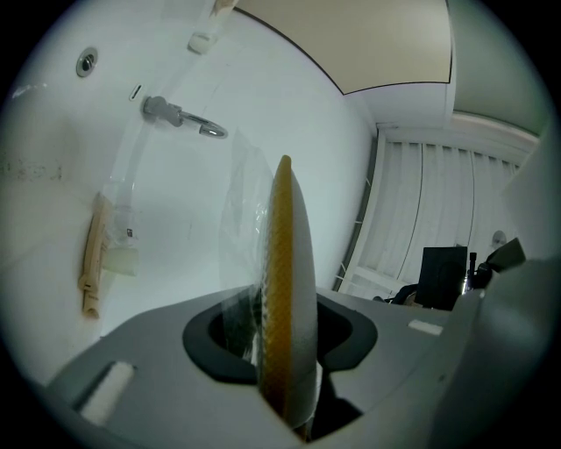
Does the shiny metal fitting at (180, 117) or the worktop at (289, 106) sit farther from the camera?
Probably the worktop.
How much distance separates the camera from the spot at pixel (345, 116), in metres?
0.931 m.
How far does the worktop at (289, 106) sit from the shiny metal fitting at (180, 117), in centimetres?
Best guess: 54.8 cm.
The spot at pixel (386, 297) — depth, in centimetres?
I'd say 127.7 cm.
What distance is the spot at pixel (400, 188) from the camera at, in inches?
Depth: 54.2 in.
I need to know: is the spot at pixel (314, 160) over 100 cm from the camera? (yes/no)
no
